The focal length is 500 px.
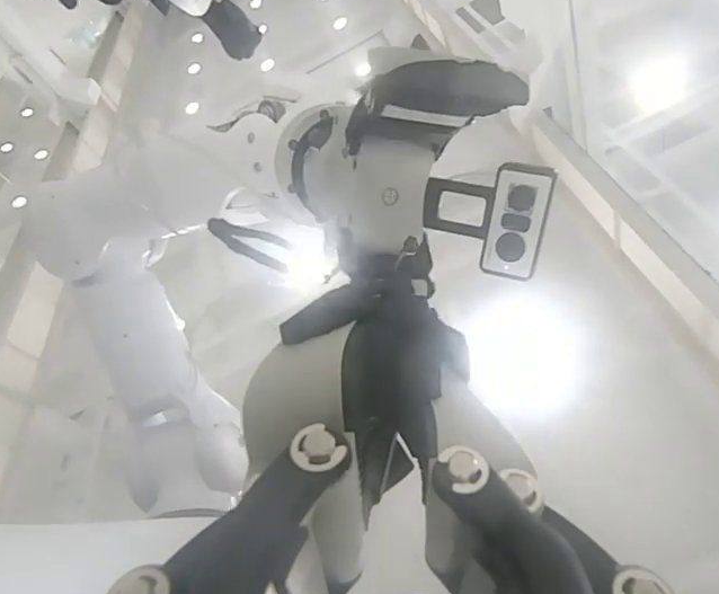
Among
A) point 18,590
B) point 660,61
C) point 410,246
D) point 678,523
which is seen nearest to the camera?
point 410,246

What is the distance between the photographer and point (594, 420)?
4309 millimetres

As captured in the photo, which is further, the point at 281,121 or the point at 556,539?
the point at 281,121

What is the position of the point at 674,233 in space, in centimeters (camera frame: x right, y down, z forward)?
(308.6, -58.5, 468.8)

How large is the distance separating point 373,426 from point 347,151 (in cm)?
15.6

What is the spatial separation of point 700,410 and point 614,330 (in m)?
1.033

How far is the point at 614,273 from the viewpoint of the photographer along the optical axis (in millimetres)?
4954

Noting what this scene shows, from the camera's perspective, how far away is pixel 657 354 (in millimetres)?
4355

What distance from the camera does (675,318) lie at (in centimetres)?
446.3

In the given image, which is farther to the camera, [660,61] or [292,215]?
[660,61]

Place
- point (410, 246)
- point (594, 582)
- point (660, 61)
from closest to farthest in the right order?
point (594, 582) < point (410, 246) < point (660, 61)

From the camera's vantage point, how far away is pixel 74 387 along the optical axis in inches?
215.77

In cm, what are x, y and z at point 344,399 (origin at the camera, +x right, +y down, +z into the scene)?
(-0.3, 2.3, 10.7)

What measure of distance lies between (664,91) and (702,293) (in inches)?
103.89

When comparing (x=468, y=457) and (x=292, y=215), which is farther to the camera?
(x=292, y=215)

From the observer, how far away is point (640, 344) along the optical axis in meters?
4.468

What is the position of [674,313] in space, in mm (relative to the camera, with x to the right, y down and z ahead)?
(2992, 182, 4479)

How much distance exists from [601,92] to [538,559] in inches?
276.31

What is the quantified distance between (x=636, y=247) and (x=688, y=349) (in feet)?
3.827

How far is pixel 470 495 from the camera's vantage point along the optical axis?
0.267ft

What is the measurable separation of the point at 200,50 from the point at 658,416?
701.9cm

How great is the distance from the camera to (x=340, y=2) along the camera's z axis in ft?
23.126

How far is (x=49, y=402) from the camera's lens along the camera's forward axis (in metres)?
5.489
